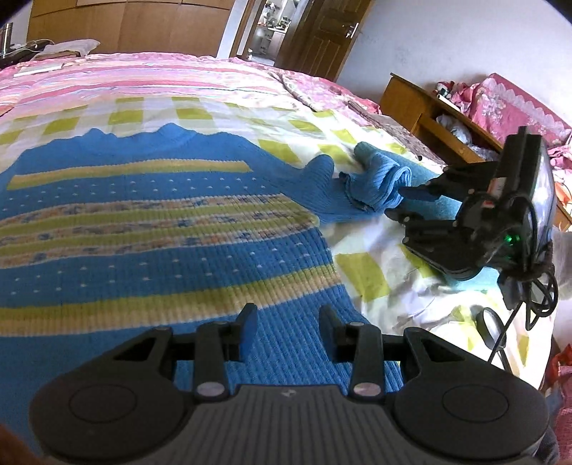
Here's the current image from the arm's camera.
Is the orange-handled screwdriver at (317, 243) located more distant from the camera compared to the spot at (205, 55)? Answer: I can't find the orange-handled screwdriver in this picture.
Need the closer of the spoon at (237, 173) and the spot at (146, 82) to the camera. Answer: I don't see the spoon anywhere in the frame.
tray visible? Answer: no
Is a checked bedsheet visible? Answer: yes
